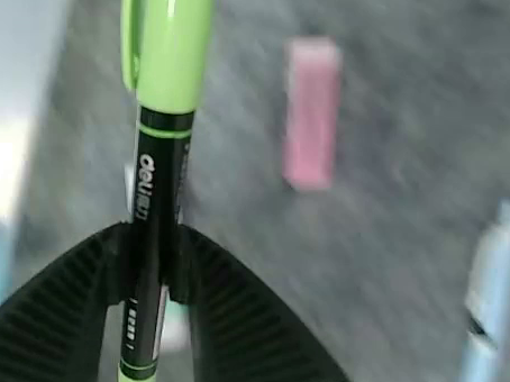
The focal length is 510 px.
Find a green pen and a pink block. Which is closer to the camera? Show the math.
Green pen: pixel (169, 14), depth ~ 10.0 cm
Pink block: pixel (311, 112), depth ~ 21.3 cm
Compare the depths: 10.0 < 21.3
Answer: green pen
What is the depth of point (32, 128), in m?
0.210
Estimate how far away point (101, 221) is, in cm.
22.3
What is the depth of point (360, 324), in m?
0.244
